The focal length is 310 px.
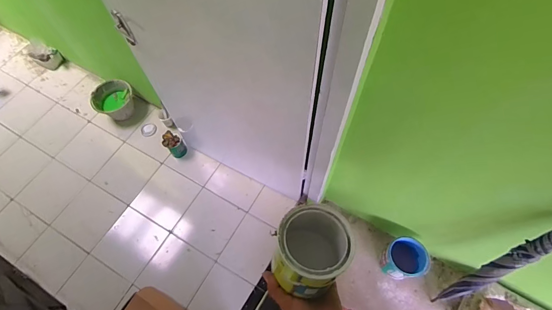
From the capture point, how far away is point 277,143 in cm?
155.9

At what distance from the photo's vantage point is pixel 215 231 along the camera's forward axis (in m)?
1.802

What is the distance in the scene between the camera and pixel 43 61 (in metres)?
2.306

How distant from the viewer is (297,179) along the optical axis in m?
1.674

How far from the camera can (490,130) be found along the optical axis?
1.059 metres

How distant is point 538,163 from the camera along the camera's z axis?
0.965 metres

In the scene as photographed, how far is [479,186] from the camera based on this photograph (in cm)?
119.0

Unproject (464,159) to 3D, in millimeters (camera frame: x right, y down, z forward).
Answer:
(711, 18, 1185)

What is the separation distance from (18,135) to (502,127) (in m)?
2.755

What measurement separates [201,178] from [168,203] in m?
0.255

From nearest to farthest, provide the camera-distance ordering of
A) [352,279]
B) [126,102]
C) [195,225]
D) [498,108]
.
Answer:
[498,108] → [352,279] → [195,225] → [126,102]

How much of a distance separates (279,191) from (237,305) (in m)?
0.645

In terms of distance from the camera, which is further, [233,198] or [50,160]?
[50,160]

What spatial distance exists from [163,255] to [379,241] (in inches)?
47.21

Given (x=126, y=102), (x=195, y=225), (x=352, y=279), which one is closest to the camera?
(x=352, y=279)

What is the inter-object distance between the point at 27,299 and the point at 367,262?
1.694 m

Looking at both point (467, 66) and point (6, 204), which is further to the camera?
point (6, 204)

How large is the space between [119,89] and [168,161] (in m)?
0.646

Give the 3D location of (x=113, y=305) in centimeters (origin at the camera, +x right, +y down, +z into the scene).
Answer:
(-85.7, 79.2, 165.1)

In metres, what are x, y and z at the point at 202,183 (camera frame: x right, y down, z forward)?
(-0.452, 0.173, 1.935)

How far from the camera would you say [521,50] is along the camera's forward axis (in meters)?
0.904

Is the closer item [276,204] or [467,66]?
[467,66]

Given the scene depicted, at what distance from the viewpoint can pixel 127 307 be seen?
152.5 centimetres
